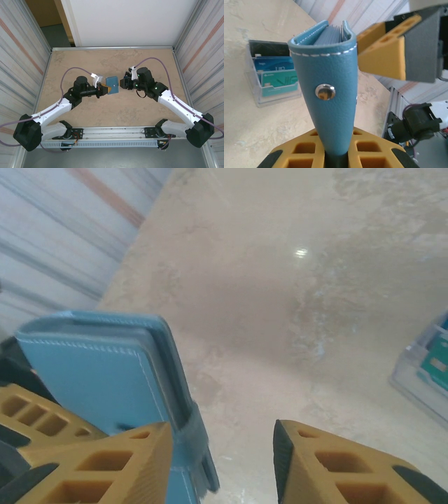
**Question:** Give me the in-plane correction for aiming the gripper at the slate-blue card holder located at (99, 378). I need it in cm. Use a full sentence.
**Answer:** Aiming the tool tip at the slate-blue card holder located at (99, 378) without moving forward requires 4.8 cm left and 0.9 cm up.

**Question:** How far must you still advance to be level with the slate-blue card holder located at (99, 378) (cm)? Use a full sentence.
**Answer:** Only counting the approach direction, the slate-blue card holder located at (99, 378) is forward of the fingertip plane by 1.8 cm.

